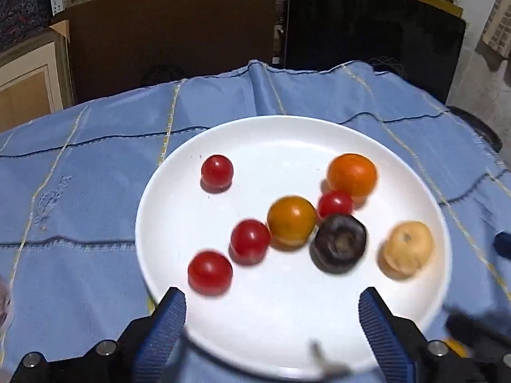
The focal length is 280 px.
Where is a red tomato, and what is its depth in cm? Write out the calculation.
Position in the image: (210, 270)
Edge pixels: (210, 250), (210, 295)
Size in the image = 295 - 250 = 45 px
Physical size ≈ 3.1 cm
Distance from the camera = focal length * physical size / size in the image = 280 * 3.1 / 45 = 19.3 cm
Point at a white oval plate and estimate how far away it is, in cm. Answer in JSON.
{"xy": [281, 305], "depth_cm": 19.3}
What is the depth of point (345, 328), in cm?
18.3
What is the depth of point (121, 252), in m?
0.212
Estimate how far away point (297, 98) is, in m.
0.385
